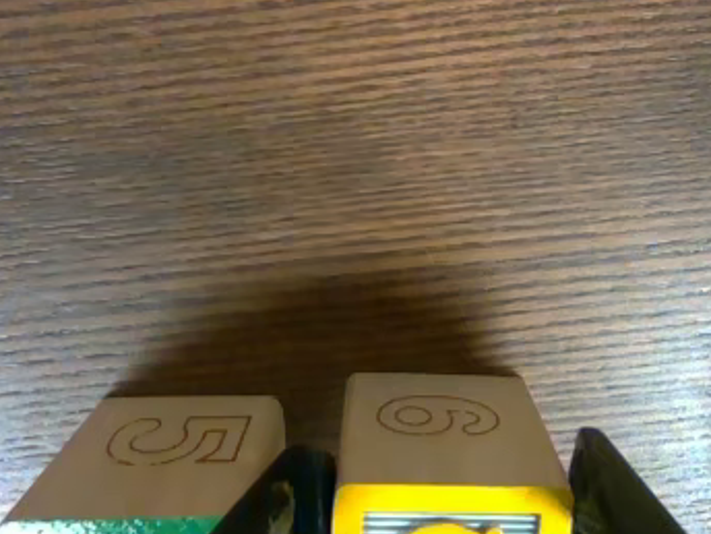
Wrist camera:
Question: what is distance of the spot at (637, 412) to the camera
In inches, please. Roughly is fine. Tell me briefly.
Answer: Looks like 5 in.

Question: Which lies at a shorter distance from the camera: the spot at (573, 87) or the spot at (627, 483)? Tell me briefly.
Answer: The closer one is the spot at (627, 483).

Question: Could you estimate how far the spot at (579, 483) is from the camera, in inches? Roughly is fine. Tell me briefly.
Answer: 3 in or so.

